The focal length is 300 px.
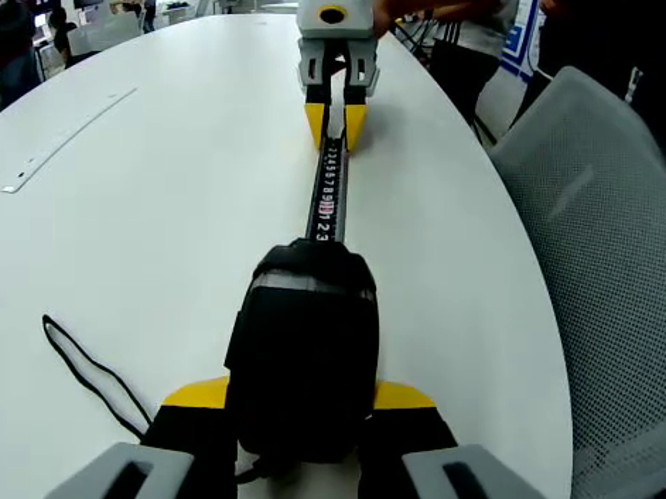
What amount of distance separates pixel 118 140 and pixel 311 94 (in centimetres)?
23.6

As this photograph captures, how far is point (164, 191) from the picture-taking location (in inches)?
8.80

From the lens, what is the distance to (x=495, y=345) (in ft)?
0.58

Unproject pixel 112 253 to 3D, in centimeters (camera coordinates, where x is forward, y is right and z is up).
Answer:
(17.4, -16.0, -0.4)

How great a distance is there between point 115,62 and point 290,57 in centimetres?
50.8

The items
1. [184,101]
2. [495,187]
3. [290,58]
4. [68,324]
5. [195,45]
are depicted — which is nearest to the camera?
[68,324]

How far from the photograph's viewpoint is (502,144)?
1.155 ft

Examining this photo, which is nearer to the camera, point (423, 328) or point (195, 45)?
point (423, 328)

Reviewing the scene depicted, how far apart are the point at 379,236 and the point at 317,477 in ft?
0.56

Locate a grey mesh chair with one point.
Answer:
(634, 256)

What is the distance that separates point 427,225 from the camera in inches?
9.61

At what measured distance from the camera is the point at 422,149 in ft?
1.10

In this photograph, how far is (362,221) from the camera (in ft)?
0.77

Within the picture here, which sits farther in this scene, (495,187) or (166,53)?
(166,53)

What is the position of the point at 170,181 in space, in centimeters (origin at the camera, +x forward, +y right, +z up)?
(23.2, -14.4, 6.0)

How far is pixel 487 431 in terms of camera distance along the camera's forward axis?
0.451 feet

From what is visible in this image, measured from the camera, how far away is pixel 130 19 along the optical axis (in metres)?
1.12

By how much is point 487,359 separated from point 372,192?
16.7cm
